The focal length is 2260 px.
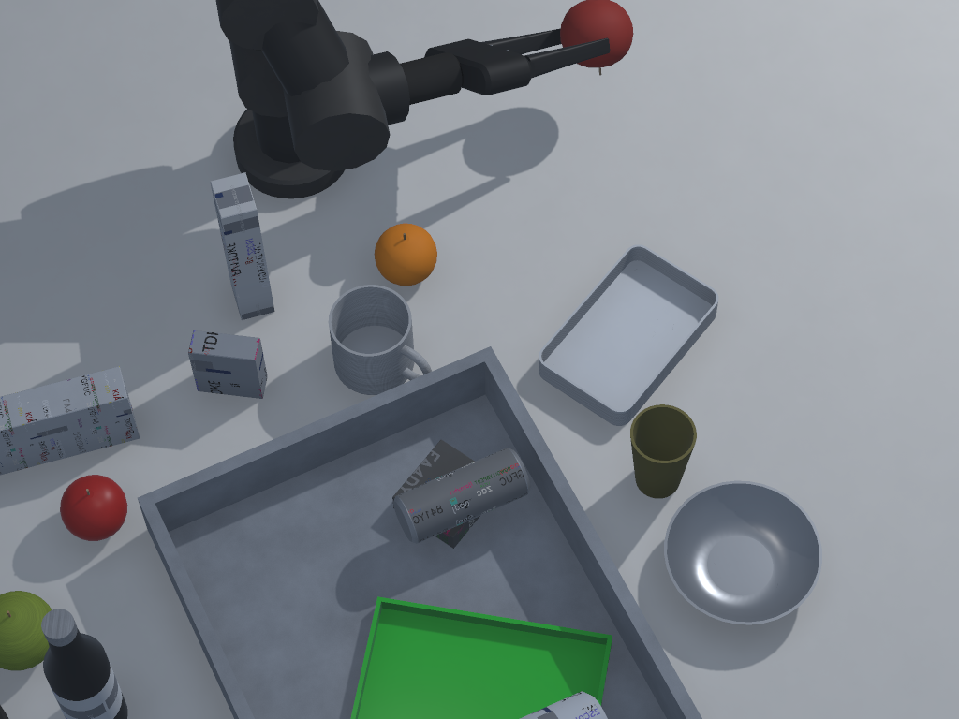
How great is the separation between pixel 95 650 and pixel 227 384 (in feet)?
1.294

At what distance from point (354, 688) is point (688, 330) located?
544 mm

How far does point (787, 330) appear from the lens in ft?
8.110

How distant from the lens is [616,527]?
2357mm

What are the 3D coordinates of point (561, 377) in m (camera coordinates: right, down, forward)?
(0.087, 0.019, 2.412)

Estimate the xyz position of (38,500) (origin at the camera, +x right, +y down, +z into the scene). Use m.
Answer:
(-0.464, 0.148, 2.381)

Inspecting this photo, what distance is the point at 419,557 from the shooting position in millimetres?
2339

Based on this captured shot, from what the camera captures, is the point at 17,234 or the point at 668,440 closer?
the point at 668,440

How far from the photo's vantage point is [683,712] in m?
2.176

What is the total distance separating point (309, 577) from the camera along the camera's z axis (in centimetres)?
233.0

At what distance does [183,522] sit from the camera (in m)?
2.356

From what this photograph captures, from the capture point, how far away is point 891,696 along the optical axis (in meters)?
2.261

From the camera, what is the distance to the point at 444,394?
2.390 meters

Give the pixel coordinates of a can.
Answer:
[462,495]

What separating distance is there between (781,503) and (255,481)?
54.6cm

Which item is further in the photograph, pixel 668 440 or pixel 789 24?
pixel 789 24

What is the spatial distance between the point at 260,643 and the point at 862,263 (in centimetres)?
78.9

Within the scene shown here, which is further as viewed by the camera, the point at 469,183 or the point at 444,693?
the point at 469,183

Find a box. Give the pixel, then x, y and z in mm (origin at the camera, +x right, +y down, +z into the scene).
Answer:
[243, 245], at (-247, -119, 2362)
